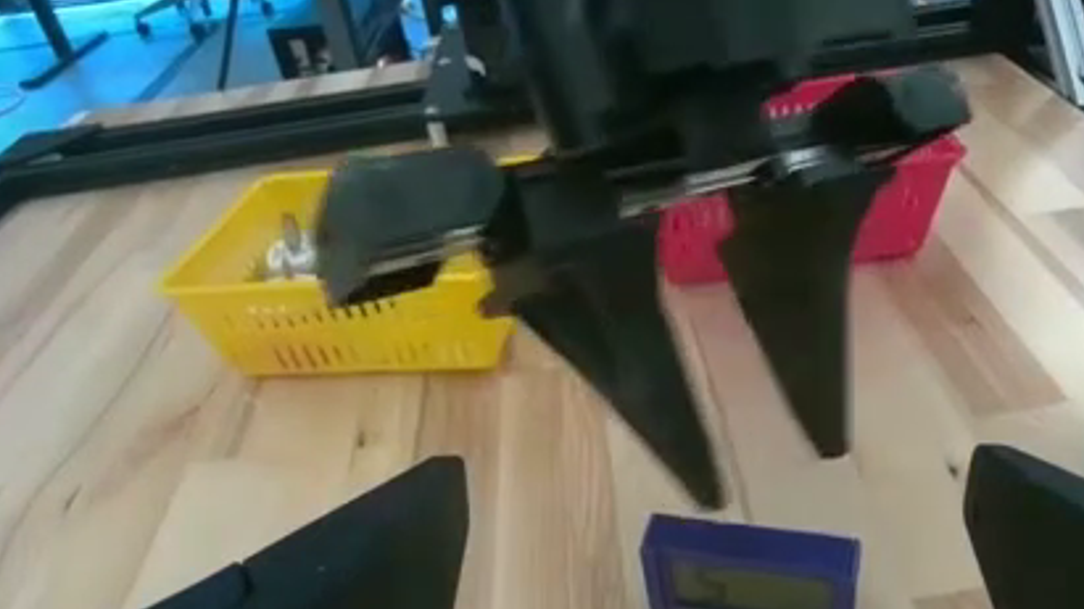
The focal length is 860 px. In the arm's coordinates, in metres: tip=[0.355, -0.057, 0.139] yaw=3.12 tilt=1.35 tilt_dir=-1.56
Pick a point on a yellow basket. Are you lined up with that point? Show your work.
Yellow basket: at (270, 325)
Spot straight below the gripper: below the image
Gap right in the image ≈ -0.190 m
Gap up in the image ≈ 0.233 m
Image right, in the arm's axes = (cos(yaw), sin(yaw)) = (cos(3.12), sin(3.12)) = (-1.000, 0.022)
Image up, in the arm's axes = (-sin(yaw), cos(yaw)) = (-0.022, -1.000)
Move = gap right × image right + gap up × image up = -0.190 × (-1.000, 0.022) + 0.233 × (-0.022, -1.000) = (0.185, -0.237) m
Goal = tip + move = (0.355, -0.057) + (0.185, -0.237) = (0.540, -0.294) m
Distance to move = √(0.185² + (-0.237)²) = 0.301 m
Lined up (within 0.02 m)? 0.301 ≥ 0.02, so no
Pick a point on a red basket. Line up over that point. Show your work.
Red basket: at (681, 246)
Spot straight below the gripper: below the image
Gap right in the image ≈ -0.009 m
Gap up in the image ≈ 0.281 m
Image right, in the arm's axes = (cos(yaw), sin(yaw)) = (cos(3.12), sin(3.12)) = (-1.000, 0.022)
Image up, in the arm's axes = (-sin(yaw), cos(yaw)) = (-0.022, -1.000)
Move = gap right × image right + gap up × image up = -0.009 × (-1.000, 0.022) + 0.281 × (-0.022, -1.000) = (0.003, -0.281) m
Goal = tip + move = (0.355, -0.057) + (0.003, -0.281) = (0.358, -0.338) m
Distance to move = √(0.003² + (-0.281)²) = 0.281 m
Lined up to begin with (within 0.02 m)? 0.281 ≥ 0.02, so no
